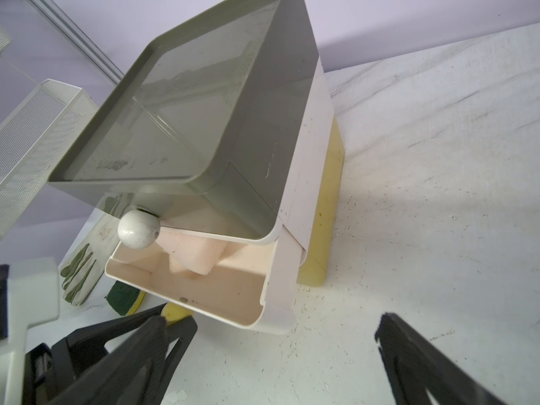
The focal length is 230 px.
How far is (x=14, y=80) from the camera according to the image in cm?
51.2

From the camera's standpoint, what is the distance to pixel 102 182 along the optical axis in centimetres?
15.2

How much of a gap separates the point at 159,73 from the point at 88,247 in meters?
0.484

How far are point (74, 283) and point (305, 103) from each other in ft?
1.900

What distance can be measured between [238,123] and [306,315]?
220mm

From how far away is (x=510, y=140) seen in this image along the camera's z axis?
0.250m

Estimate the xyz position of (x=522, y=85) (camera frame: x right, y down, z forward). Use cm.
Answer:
(30.6, -13.2, 27.1)

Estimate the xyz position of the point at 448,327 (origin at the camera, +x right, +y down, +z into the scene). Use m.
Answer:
(0.160, 0.104, 0.206)

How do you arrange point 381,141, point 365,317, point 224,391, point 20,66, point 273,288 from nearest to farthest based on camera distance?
1. point 273,288
2. point 365,317
3. point 224,391
4. point 381,141
5. point 20,66

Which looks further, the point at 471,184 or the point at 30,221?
the point at 30,221

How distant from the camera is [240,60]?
0.157 metres

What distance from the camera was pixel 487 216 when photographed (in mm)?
228

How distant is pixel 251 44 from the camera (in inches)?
6.38

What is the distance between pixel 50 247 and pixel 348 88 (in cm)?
79.6

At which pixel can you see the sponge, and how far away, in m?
(196, 255), 0.212 m

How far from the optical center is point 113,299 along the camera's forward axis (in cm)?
38.8

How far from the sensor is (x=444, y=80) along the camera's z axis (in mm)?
322

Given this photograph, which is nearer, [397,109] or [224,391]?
[224,391]

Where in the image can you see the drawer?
(217,298)
